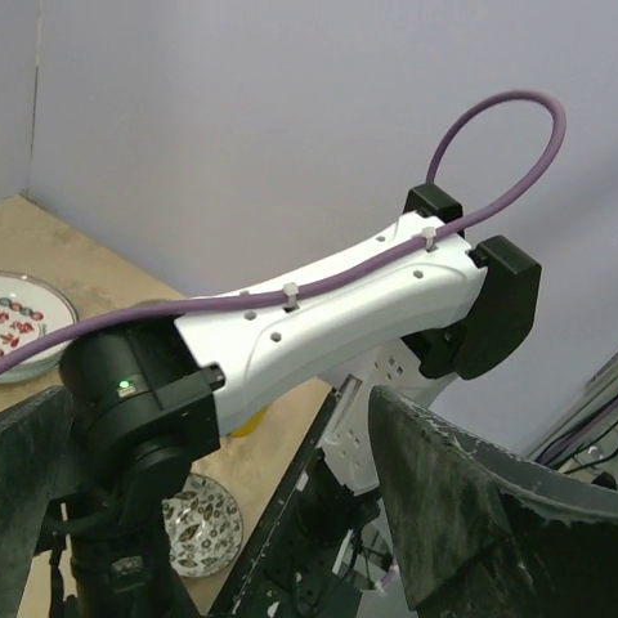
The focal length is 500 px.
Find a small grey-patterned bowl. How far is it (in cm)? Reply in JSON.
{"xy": [202, 518], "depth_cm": 57.3}
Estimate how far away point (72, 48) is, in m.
0.832
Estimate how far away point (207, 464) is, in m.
0.652
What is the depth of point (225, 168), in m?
0.799
